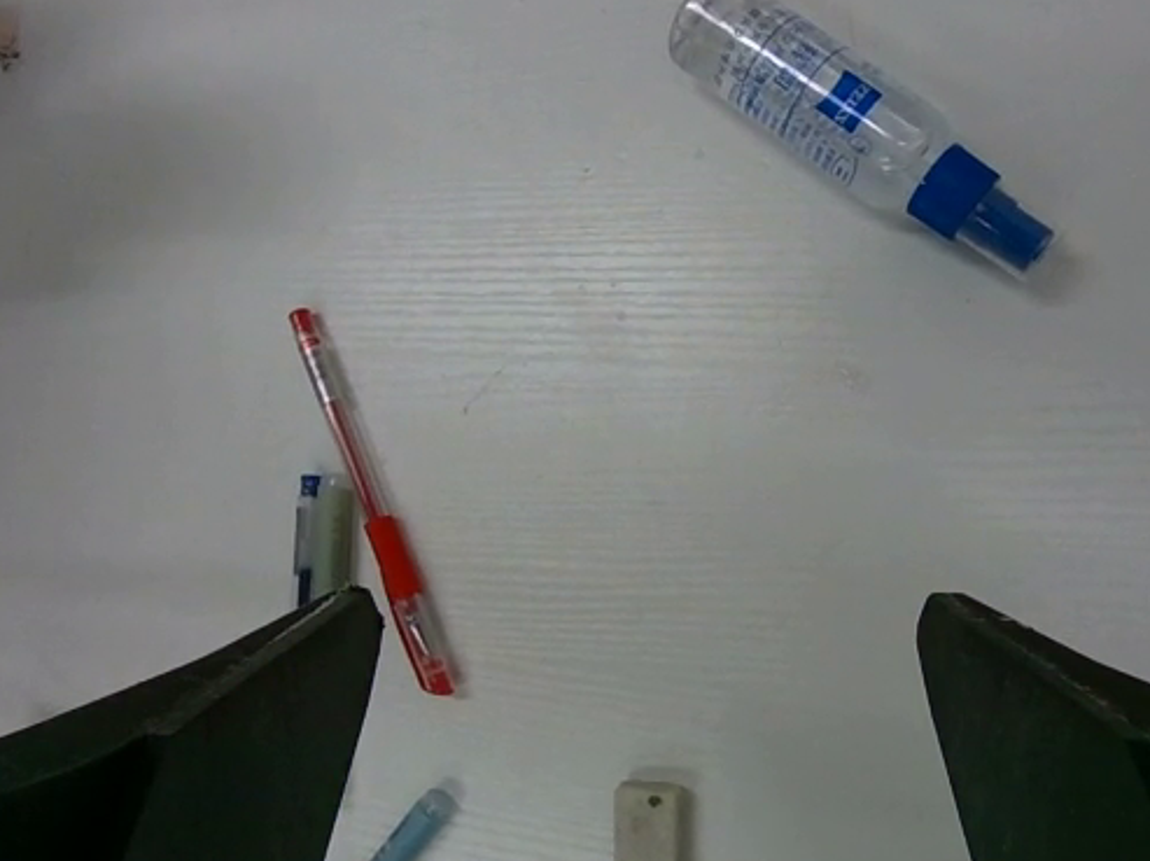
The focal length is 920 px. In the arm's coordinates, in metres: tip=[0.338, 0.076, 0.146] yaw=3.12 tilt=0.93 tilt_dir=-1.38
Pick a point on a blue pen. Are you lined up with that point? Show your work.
Blue pen: pixel (435, 806)
Spot straight below the gripper: (774, 569)
Error right in the image ≈ -0.118 m
Error up in the image ≈ -0.084 m
Image right, in the arm's axes = (cos(yaw), sin(yaw)) = (cos(3.12), sin(3.12)) = (-1.000, 0.022)
Image up, in the arm's axes = (-sin(yaw), cos(yaw)) = (-0.022, -1.000)
Move = error right · image right + error up · image up = -0.118 · (-1.000, 0.022) + (-0.084) · (-0.022, -1.000) = (0.120, 0.081) m
Goal = tip + move = (0.338, 0.076) + (0.120, 0.081) = (0.458, 0.157) m
Length of the move = √(0.120² + 0.081²) = 0.145 m
Lined up (within 0.02 m)? 0.145 ≥ 0.02, so no
